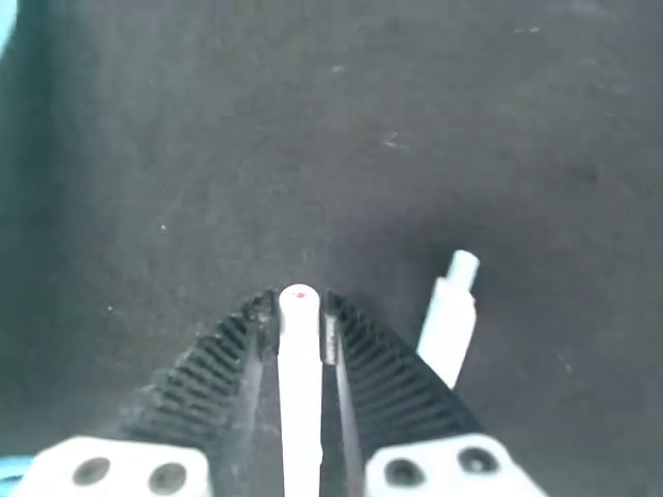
As the crow flies, the spot at [201, 25] to the white stick at [300, 393] is 10.4 cm.
Of the spot at [433, 273] and the spot at [188, 469], the shallower in depth is the spot at [188, 469].
The depth of the spot at [90, 68] is 12.8 cm.
